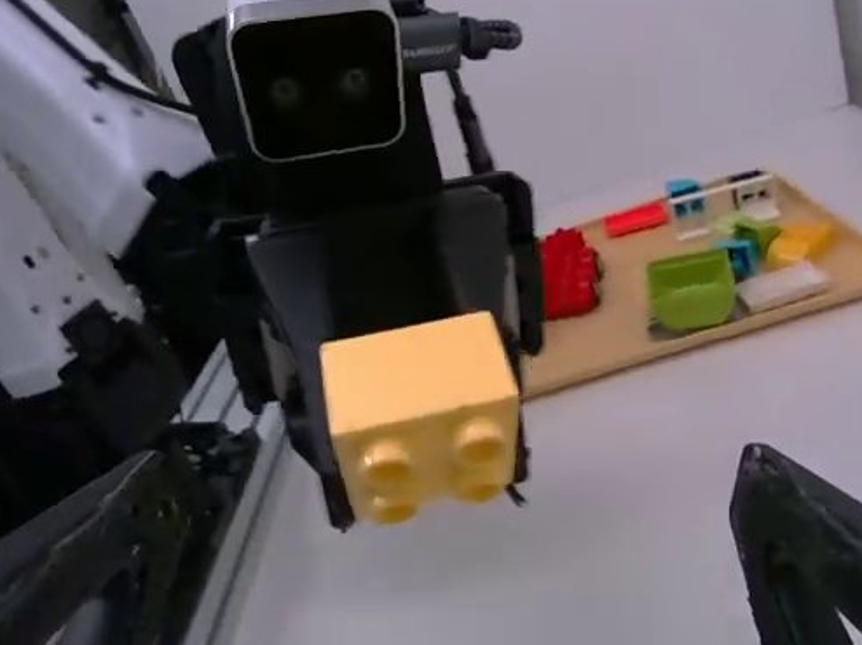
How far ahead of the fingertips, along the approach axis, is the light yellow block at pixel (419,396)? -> 22 millimetres
